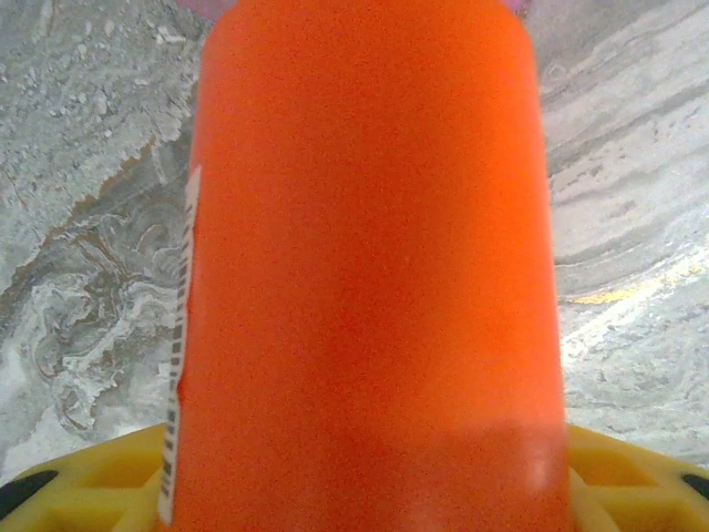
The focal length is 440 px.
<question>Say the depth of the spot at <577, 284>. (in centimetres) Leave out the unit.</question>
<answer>11.8</answer>
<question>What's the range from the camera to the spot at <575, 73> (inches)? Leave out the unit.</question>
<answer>4.1</answer>
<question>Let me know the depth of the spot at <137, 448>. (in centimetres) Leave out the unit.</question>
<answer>7.1</answer>
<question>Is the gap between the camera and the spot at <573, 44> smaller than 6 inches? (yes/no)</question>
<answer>Yes</answer>
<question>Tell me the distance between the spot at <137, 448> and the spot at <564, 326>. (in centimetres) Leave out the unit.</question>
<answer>10.9</answer>
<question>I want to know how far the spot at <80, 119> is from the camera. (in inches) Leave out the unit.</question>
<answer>5.6</answer>
